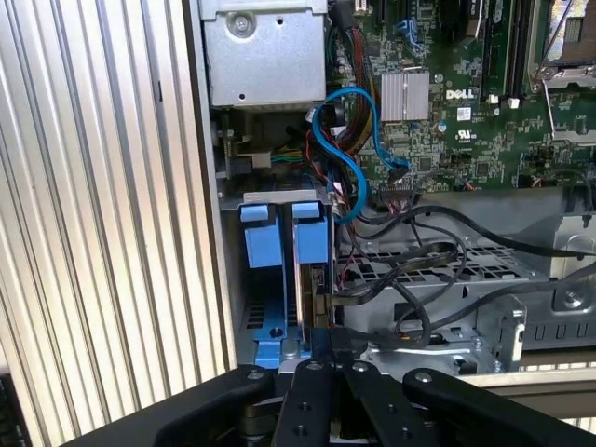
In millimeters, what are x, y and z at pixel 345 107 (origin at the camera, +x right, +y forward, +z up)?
(43, 332, 109)

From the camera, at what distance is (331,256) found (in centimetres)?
23.8

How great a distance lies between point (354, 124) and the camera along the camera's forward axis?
28.9 centimetres

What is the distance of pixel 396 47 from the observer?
1.068 feet

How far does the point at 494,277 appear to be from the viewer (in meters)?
0.311

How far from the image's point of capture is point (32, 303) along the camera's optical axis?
0.409 meters

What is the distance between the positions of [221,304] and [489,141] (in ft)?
0.962

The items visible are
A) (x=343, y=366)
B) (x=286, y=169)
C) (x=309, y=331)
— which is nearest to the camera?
(x=343, y=366)

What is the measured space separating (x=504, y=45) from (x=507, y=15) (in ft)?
0.076

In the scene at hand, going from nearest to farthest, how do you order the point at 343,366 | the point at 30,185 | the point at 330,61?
the point at 343,366
the point at 330,61
the point at 30,185

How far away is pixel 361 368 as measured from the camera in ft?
0.388

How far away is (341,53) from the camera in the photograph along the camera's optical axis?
313 mm

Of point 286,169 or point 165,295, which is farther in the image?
point 165,295

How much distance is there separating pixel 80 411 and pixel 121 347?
107mm

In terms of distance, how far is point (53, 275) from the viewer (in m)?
0.400

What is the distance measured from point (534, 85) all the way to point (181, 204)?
360 mm

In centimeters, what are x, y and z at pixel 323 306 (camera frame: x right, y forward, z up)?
(1.6, 23.9, -5.1)

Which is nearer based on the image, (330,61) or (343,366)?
(343,366)

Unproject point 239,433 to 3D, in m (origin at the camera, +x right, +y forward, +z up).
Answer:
(-0.017, 0.106, -0.060)

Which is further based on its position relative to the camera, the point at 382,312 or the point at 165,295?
the point at 165,295

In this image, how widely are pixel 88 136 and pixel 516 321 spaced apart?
1.329ft

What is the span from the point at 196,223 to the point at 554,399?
0.341 meters

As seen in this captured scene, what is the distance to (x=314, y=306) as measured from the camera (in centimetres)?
24.5
